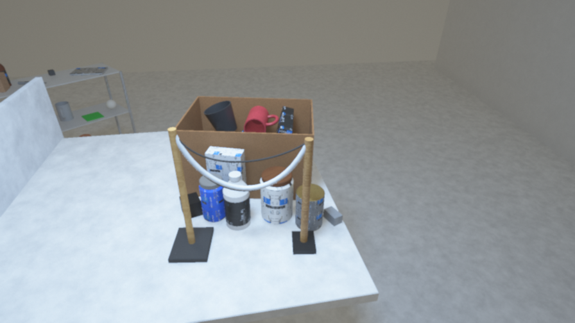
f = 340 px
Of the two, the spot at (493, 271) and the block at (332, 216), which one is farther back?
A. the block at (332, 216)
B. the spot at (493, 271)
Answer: B.
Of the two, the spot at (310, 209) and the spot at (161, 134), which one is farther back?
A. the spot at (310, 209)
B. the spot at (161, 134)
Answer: B.
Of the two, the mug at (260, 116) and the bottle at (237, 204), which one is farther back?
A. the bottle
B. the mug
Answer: B.
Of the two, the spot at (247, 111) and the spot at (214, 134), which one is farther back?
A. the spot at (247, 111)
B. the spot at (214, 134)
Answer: A.
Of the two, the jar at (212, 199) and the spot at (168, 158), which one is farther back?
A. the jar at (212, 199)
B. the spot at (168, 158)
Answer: B.
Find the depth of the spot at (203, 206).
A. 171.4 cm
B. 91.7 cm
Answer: B.
